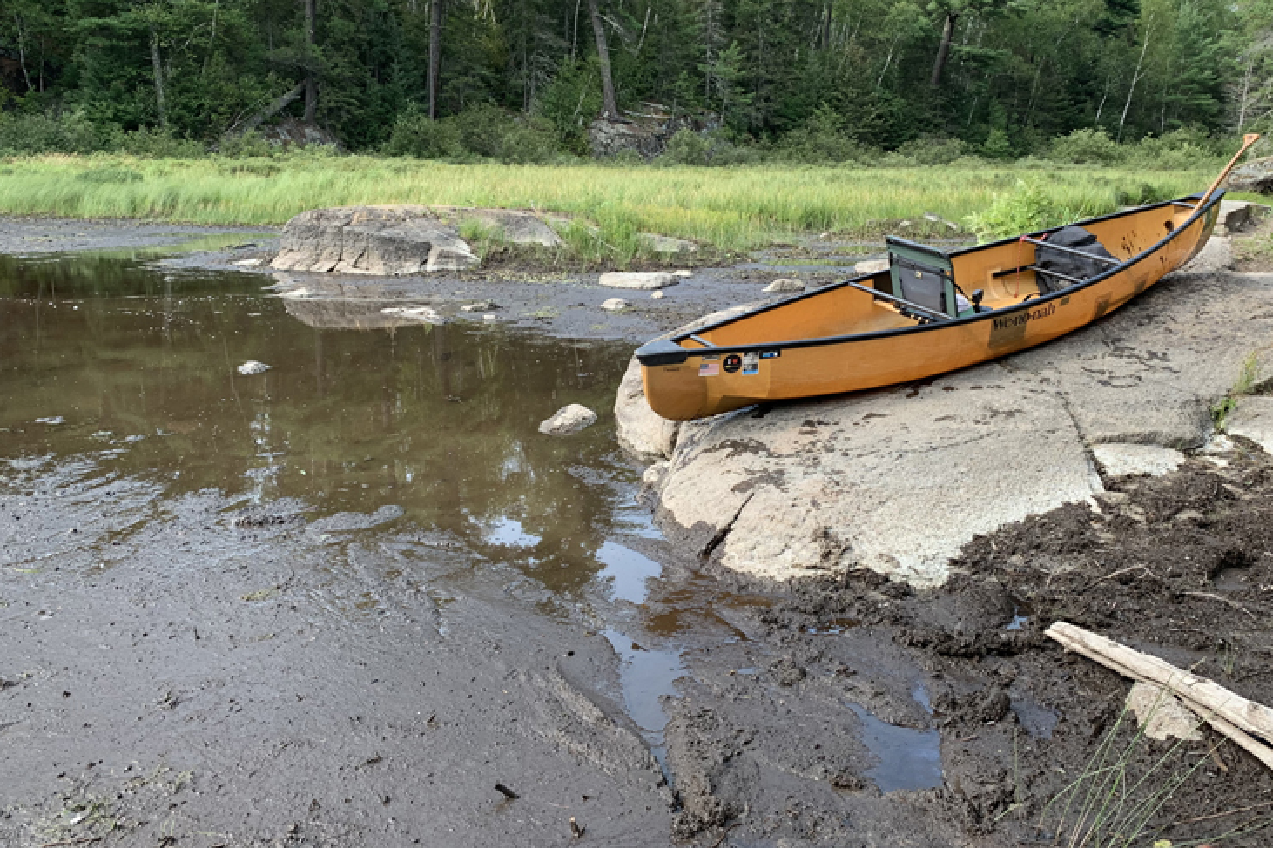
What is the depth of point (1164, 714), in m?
3.197
